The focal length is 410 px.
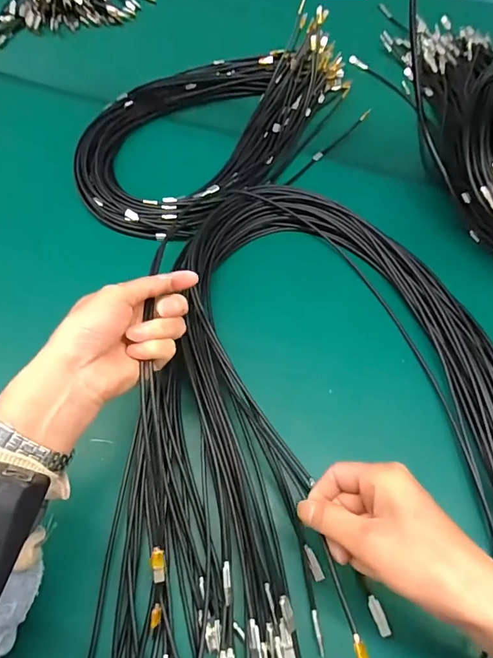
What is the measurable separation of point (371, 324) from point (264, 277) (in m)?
0.129

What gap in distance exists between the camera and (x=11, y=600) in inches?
9.36

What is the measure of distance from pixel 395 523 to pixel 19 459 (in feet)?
0.727

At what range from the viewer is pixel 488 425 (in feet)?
1.209

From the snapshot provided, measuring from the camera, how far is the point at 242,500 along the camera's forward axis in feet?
1.089

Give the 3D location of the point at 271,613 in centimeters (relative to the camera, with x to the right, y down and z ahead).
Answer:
(1.9, 21.0, 29.9)

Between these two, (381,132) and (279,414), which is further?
(381,132)

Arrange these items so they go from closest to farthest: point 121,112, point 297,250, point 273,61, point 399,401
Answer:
1. point 399,401
2. point 297,250
3. point 121,112
4. point 273,61

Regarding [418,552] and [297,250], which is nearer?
[418,552]

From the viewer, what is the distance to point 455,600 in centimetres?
20.7

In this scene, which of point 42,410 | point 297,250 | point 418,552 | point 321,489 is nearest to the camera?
point 418,552

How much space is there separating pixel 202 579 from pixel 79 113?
0.813 meters

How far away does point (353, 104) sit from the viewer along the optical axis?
2.060 ft

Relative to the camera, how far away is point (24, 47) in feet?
2.303

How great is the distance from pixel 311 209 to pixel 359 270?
0.298 ft

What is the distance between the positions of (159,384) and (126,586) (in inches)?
6.08

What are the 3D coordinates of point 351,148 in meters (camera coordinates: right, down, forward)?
(0.147, -0.251, 0.579)

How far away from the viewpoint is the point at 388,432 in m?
0.402

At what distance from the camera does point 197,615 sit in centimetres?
29.5

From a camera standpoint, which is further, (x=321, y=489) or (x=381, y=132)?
(x=381, y=132)

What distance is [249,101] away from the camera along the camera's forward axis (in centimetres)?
64.7

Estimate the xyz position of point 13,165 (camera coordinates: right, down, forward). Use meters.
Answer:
(-0.401, -0.281, 0.713)

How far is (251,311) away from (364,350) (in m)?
0.129
